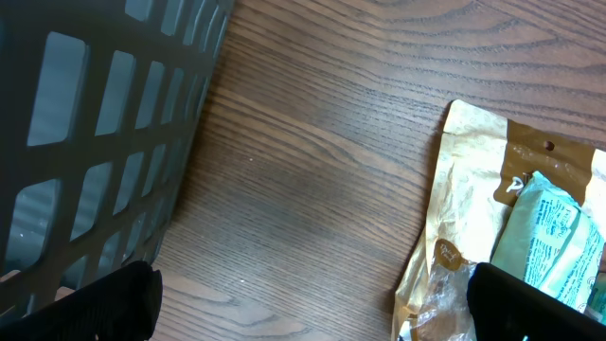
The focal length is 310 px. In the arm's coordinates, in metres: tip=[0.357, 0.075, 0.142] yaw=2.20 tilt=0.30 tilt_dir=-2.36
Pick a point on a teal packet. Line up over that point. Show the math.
Teal packet: at (547, 251)
Going straight down, the gripper lands at: (311, 182)
Offset right in the picture ≈ 0.151 m
Offset up in the picture ≈ -0.031 m
Picture right, in the arm's axes = (cos(yaw), sin(yaw)) = (cos(2.20), sin(2.20)) = (-0.589, 0.808)
Picture up, in the arm's axes = (-sin(yaw), cos(yaw)) = (-0.808, -0.589)
Move = offset right · picture right + offset up · picture up = 0.151 · (-0.589, 0.808) + (-0.031) · (-0.808, -0.589) = (-0.064, 0.140) m
Goal = tip + move = (0.357, 0.075) + (-0.064, 0.140) = (0.293, 0.215) m
Distance to move = √((-0.064)² + 0.140²) = 0.154 m
Lined up before the move (within 0.02 m)? 0.154 ≥ 0.02, so no
